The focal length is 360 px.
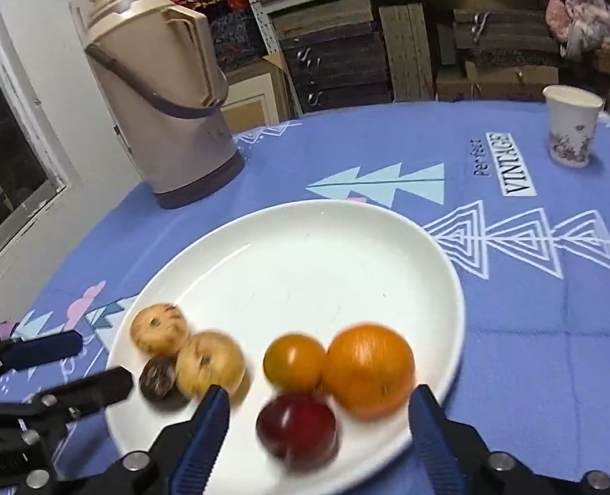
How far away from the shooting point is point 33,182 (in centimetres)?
115.5

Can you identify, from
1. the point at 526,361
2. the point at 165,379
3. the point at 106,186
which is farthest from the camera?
the point at 106,186

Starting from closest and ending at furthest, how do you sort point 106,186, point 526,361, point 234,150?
point 526,361 → point 234,150 → point 106,186

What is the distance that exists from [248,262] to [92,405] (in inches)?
7.92

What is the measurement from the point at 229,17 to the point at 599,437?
1644 millimetres

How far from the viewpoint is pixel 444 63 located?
4.727 ft

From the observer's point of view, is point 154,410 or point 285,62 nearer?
point 154,410

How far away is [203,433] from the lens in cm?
8.3

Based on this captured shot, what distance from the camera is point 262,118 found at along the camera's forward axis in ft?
4.50

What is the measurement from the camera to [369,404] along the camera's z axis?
0.15 meters

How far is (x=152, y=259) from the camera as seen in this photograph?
0.41 m

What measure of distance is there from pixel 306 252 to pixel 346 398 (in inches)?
6.43

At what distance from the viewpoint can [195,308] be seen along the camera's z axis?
0.963 ft

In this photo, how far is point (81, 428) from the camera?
231mm

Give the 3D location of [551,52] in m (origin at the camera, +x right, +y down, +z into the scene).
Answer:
(0.824, -0.723, 0.875)

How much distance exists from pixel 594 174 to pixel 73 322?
645mm

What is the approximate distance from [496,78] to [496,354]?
1.22m

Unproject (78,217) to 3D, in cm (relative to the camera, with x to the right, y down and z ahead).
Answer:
(-94.4, -16.1, 127.1)

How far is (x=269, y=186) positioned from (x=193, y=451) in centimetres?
40.8

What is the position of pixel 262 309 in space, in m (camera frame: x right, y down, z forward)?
(-0.033, 0.048, 0.272)

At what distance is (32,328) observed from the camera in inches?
14.98

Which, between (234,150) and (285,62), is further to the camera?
(285,62)

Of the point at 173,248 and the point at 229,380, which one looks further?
the point at 173,248
